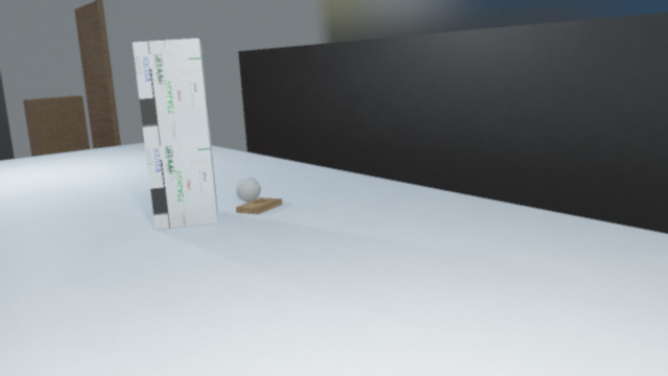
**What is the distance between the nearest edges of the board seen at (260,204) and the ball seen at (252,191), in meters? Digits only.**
0.01

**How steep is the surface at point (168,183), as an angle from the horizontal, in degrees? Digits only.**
90

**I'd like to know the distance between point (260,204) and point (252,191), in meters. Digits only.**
0.05

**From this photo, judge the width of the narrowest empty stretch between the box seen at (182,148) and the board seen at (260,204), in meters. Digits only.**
0.03

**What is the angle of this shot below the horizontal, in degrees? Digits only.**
11

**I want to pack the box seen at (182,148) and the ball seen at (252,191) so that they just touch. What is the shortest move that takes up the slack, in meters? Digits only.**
0.05

